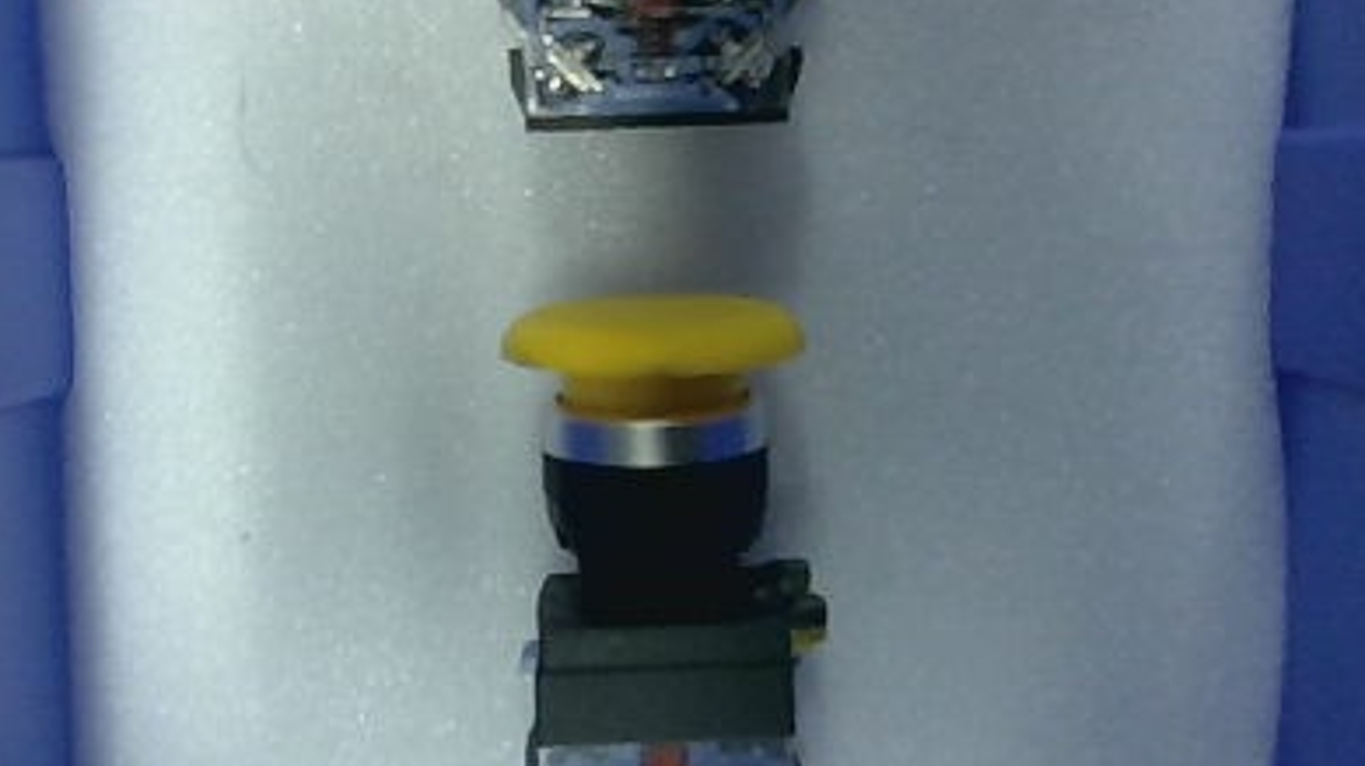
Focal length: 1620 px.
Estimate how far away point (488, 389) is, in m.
0.229
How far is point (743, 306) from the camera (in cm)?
22.1
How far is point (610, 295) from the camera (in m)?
0.227
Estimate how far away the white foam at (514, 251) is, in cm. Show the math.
True size ≈ 16.5 cm
Edges: (78, 251), (1265, 251)
Size in the image = 1265 - 78 = 1187 px
Depth = focal length * true size / size in the image = 1620 * 16.5 / 1187 = 22.5 cm
